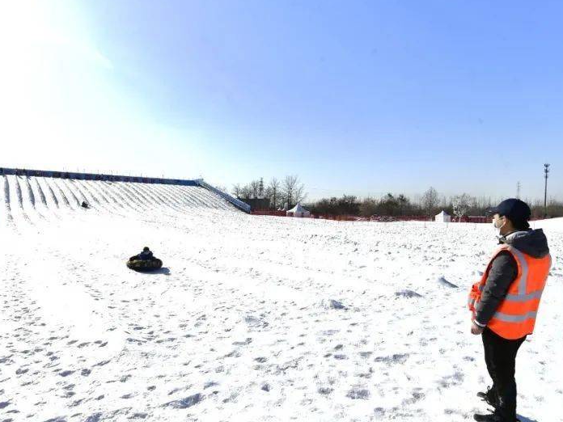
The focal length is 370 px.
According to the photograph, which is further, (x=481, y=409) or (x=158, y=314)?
(x=158, y=314)

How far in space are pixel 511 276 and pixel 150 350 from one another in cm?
433

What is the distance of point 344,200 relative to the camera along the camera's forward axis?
71.7m

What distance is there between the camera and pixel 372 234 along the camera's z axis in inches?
921

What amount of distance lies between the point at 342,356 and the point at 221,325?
218 cm

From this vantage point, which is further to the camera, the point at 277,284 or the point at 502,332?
the point at 277,284

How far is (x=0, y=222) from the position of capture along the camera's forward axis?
2761 cm

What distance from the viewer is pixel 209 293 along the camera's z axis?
807cm

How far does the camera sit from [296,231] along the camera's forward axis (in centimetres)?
2400

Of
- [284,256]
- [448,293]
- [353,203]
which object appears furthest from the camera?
[353,203]

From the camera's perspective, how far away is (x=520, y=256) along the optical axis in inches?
116

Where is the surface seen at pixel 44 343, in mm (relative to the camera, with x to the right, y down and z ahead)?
(-3376, 1910, 5118)

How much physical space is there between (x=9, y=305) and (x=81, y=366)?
147 inches

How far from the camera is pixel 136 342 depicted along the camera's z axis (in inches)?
204

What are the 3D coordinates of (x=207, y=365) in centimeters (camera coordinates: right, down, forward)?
(-92, 192, 448)

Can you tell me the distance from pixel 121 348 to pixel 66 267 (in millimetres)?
7309

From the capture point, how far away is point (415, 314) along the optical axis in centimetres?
663

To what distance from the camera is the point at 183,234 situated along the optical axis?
2079 centimetres

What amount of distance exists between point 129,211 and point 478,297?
3853 cm

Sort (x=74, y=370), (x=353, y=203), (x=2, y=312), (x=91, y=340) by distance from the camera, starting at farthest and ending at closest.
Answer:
(x=353, y=203)
(x=2, y=312)
(x=91, y=340)
(x=74, y=370)

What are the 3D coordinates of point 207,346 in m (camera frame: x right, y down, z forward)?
(-1.05, 1.92, 5.10)

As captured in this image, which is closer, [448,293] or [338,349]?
[338,349]

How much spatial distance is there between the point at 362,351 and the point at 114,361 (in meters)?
3.23
